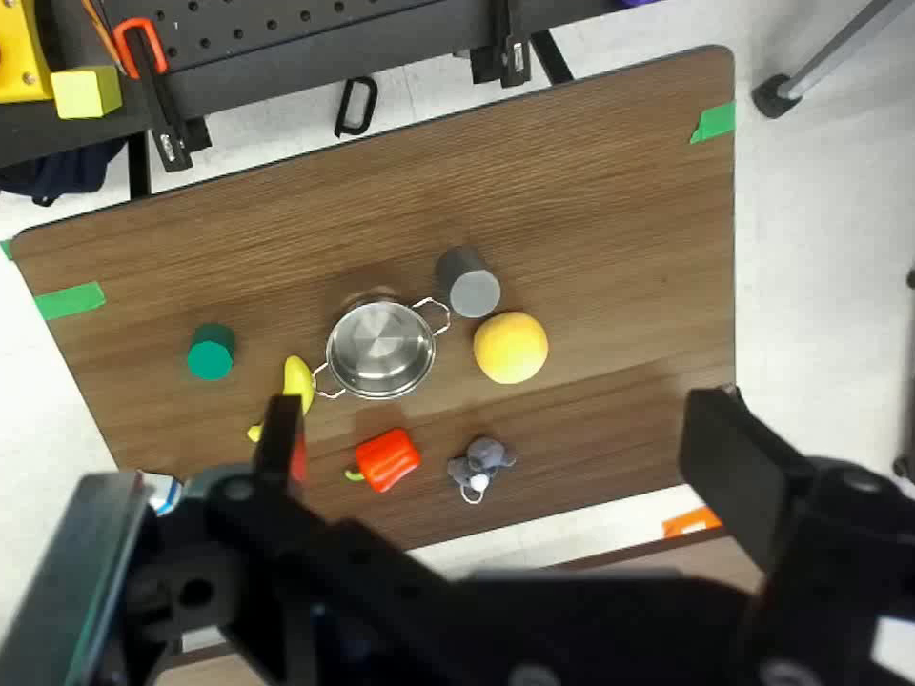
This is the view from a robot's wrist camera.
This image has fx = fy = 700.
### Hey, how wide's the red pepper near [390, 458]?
5.8 centimetres.

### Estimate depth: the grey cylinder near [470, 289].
58.0 centimetres.

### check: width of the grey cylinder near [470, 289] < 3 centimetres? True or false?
False.

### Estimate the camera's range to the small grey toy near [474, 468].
71.5 centimetres.

